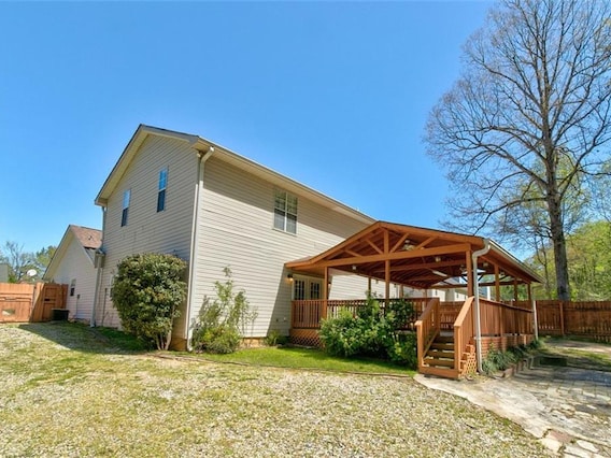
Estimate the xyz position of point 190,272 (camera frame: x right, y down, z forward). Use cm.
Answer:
(-313, 120, 1028)

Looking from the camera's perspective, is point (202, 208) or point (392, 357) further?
point (202, 208)

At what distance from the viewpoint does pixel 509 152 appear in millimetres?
19426

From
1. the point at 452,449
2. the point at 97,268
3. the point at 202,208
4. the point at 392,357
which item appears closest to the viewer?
the point at 452,449

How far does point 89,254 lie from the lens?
56.1 feet

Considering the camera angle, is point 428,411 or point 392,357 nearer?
point 428,411

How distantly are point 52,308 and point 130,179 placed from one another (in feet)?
25.4

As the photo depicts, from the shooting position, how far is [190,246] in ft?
34.5

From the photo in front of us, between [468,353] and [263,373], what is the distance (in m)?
4.47

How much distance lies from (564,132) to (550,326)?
30.8 feet

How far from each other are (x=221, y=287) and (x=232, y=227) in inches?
74.8

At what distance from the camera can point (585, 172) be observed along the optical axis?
17.6 m

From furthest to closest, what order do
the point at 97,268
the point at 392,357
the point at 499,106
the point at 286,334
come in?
the point at 499,106, the point at 97,268, the point at 286,334, the point at 392,357

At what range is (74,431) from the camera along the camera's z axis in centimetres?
459

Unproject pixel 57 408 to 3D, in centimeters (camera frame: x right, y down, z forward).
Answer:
(-355, 257, 545)

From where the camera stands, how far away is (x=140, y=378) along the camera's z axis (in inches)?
276

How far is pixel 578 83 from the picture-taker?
54.9 feet

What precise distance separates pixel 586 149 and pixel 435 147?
278 inches

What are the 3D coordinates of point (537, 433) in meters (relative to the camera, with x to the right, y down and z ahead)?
(2.96, 2.62, 4.64)

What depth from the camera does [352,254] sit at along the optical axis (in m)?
11.5

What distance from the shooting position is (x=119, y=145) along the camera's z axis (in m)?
15.7

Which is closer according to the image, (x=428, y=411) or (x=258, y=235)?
(x=428, y=411)

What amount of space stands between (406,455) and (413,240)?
739cm
